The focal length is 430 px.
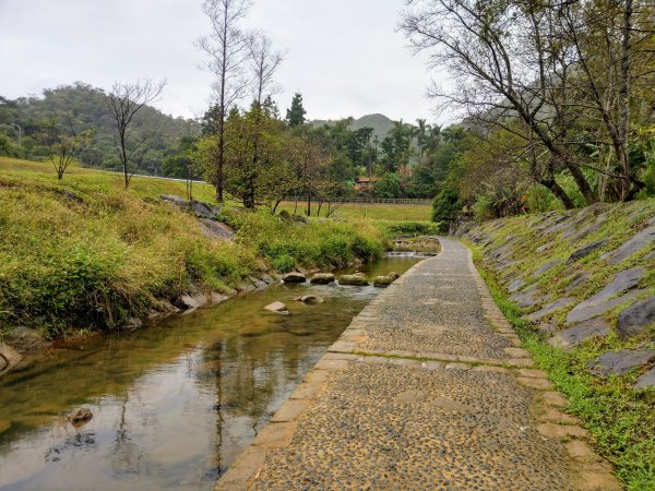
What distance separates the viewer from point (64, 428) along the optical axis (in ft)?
12.5

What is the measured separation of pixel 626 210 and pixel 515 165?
443 centimetres

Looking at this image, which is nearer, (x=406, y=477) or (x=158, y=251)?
(x=406, y=477)

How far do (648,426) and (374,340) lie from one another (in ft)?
9.81

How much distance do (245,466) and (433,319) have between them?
4526 mm

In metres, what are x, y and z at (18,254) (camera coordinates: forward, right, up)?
(6.71, -4.81, -0.14)

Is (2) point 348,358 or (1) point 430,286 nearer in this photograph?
(2) point 348,358

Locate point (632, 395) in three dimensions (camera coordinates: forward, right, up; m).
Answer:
(3.27, 2.31, -1.14)

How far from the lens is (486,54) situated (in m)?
10.8

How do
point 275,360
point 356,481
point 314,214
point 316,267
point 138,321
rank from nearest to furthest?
point 356,481 < point 275,360 < point 138,321 < point 316,267 < point 314,214

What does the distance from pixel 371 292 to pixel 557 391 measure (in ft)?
24.8

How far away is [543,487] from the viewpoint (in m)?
2.42

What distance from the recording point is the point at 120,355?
5.87m

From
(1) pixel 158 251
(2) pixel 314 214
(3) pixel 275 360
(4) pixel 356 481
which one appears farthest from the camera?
(2) pixel 314 214

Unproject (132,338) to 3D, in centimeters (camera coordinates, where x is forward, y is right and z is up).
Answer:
(666, -300, -144)

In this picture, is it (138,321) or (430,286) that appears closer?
(138,321)

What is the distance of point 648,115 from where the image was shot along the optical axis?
10.9 metres

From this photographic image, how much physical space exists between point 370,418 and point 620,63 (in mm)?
8920

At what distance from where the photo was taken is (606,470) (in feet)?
8.54

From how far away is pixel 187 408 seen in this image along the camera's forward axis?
423 cm

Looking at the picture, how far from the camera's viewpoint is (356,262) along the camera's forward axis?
19.4m

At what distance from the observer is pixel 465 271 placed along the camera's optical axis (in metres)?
12.7

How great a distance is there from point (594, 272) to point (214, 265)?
8.22 metres
